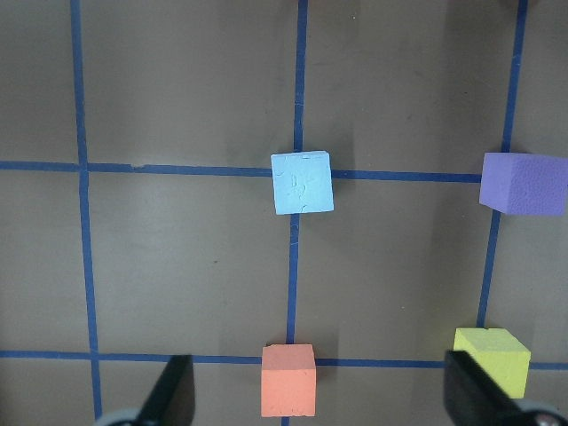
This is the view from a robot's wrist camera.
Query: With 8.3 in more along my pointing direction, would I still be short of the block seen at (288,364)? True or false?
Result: true
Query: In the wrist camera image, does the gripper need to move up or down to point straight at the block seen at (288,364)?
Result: down
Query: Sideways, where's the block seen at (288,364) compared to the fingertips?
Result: left: 0.4 in
